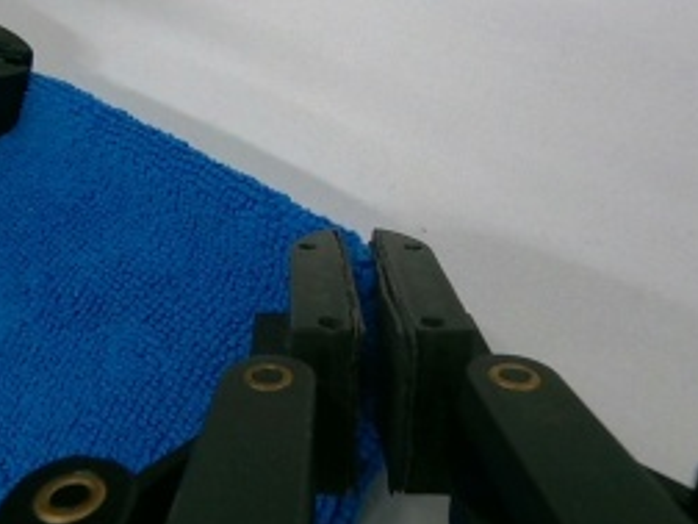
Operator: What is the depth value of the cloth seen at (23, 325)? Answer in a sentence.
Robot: I'd estimate 11 cm.
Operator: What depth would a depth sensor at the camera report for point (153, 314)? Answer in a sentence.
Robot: That's 10 cm.
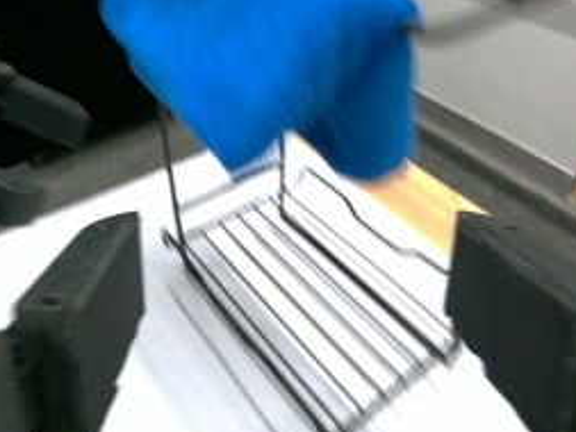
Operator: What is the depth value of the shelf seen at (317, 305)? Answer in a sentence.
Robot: I'd estimate 40 cm.
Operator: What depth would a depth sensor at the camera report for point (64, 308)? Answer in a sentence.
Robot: That's 6 cm.
